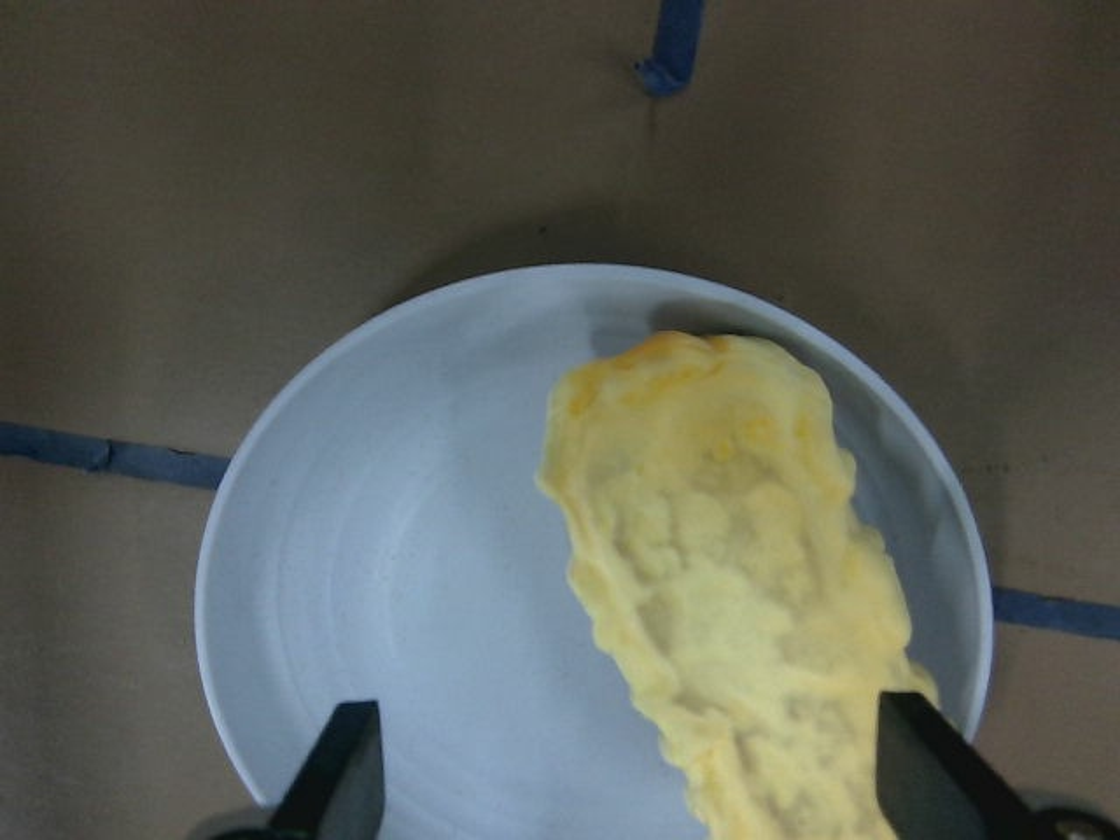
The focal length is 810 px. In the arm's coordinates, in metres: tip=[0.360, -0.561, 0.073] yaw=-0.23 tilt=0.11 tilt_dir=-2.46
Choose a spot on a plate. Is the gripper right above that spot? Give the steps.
Plate: at (382, 560)
Where the gripper would land: (622, 638)
Error right in the image ≈ -0.067 m
Error up in the image ≈ 0.006 m
Image right, in the arm's axes = (cos(yaw), sin(yaw)) = (cos(-0.23), sin(-0.23)) = (0.974, -0.228)
Image up, in the arm's axes = (-sin(yaw), cos(yaw)) = (0.228, 0.974)
Move = error right * image right + error up * image up = -0.067 * (0.974, -0.228) + 0.006 * (0.228, 0.974) = (-0.064, 0.021) m
Goal = tip + move = (0.360, -0.561) + (-0.064, 0.021) = (0.296, -0.540) m
Length of the move = sqrt((-0.064)^2 + 0.021^2) = 0.067 m
Lined up (within 0.02 m)? 0.067 >= 0.02, so no
